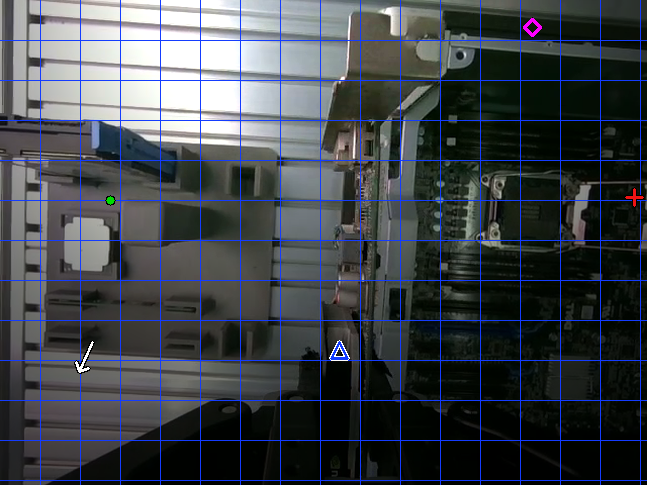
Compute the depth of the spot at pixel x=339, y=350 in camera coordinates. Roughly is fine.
0.13 m.
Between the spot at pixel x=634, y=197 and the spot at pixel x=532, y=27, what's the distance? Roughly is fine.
0.25 m.
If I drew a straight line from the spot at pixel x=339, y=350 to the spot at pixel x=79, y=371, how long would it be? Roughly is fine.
0.38 m.
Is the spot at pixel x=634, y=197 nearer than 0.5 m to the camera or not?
Yes.
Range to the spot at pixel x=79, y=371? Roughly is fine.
0.40 m.
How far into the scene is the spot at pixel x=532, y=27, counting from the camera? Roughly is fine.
0.22 m.
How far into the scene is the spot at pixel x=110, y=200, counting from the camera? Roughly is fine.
0.38 m.
